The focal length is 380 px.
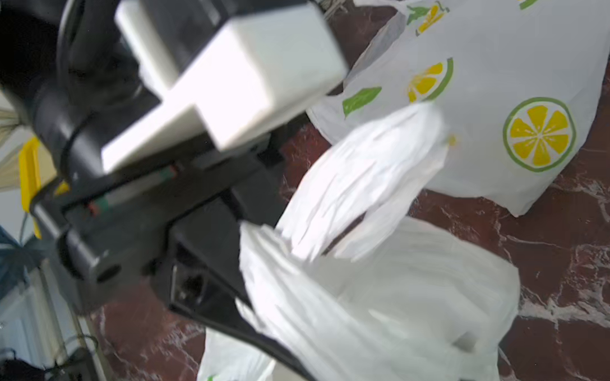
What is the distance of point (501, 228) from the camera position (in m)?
0.393

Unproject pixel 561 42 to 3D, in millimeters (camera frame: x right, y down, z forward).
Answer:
(241, -129, 329)

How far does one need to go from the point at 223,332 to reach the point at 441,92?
0.325 m

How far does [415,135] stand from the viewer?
3.99 inches

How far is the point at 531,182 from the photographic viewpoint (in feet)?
1.138

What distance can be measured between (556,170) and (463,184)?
0.086m

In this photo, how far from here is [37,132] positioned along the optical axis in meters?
0.178

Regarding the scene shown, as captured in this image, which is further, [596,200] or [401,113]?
[596,200]

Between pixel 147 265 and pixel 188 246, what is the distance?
20mm

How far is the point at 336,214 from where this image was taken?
121 mm

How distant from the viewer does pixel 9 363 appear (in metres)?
0.429

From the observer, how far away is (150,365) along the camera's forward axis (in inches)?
20.24

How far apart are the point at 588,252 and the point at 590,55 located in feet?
0.579

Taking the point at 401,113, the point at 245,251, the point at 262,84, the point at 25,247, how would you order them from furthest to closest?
the point at 25,247, the point at 245,251, the point at 401,113, the point at 262,84

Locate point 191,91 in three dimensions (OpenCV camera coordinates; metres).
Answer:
(-0.028, -0.023, 0.099)

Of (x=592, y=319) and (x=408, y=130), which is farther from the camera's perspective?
(x=592, y=319)

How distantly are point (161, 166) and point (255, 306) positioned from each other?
0.061 metres

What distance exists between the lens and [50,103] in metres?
0.172

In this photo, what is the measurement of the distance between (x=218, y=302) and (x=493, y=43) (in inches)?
13.92

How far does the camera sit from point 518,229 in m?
0.383

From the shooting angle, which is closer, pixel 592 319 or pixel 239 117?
pixel 239 117

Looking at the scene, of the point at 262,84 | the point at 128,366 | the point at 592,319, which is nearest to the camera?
the point at 262,84

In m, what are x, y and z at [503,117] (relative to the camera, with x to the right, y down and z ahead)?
(0.195, -0.067, 0.350)
